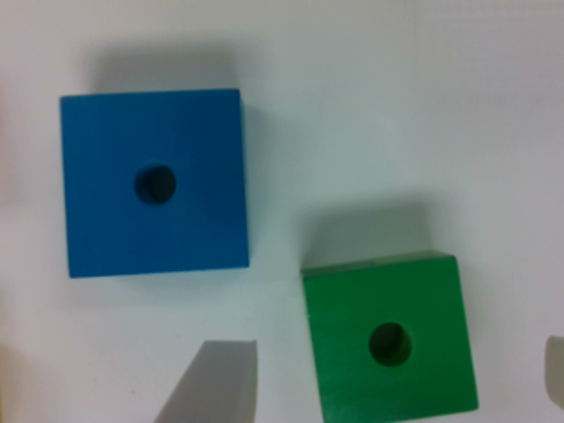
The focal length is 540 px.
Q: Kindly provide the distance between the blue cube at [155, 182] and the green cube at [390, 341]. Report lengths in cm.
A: 12.0 centimetres.
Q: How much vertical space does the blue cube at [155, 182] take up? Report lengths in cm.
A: 2.9 centimetres.
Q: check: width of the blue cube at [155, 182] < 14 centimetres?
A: Yes.
